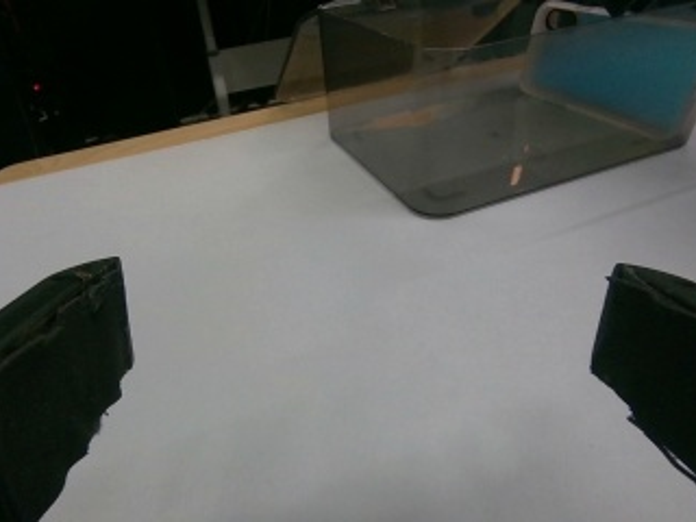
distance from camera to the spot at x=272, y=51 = 1645 mm
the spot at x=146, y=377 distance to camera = 200 mm
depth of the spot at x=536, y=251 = 261 mm
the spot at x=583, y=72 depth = 268 mm
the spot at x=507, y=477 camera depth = 164 mm
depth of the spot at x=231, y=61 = 1576 mm
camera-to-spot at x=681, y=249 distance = 258 mm
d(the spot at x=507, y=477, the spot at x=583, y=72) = 219 mm
